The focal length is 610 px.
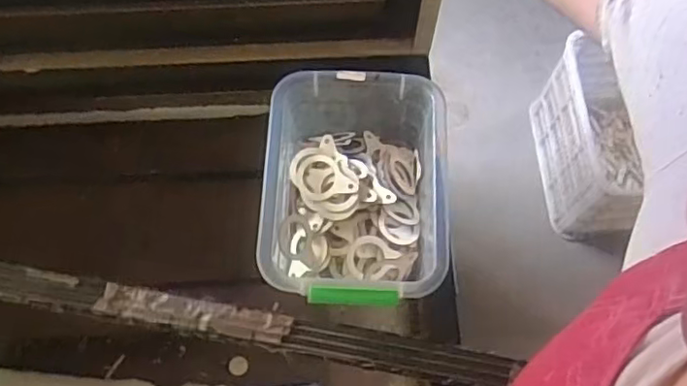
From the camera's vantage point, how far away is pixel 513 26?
1.640 metres

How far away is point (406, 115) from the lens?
689 millimetres

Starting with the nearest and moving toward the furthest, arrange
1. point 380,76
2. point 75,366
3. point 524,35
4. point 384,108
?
point 380,76, point 384,108, point 75,366, point 524,35

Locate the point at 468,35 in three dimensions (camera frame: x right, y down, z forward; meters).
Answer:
(0.334, -0.422, 1.638)

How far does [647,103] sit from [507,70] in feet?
4.595

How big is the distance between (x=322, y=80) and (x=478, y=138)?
1.114 m

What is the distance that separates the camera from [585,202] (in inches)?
54.32

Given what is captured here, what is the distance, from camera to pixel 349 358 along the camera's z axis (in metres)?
0.646

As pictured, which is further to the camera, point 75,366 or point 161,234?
point 75,366

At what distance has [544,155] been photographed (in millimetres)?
1603

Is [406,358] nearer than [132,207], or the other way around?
[406,358]

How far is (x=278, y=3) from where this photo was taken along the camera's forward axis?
2.368 ft

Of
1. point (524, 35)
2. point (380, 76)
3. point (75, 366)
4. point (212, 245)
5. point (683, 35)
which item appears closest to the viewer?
point (683, 35)

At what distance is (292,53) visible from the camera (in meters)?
0.793

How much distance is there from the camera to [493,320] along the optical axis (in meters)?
1.501

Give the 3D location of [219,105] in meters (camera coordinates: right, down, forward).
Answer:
(-0.167, -0.119, 0.828)

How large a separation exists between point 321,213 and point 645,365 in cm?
40.4

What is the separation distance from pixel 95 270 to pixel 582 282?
3.671 feet

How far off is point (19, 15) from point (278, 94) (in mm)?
342

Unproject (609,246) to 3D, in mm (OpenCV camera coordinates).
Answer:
(659, 133, 1513)

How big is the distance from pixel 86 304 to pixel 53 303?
3.6 cm

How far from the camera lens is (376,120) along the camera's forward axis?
732mm
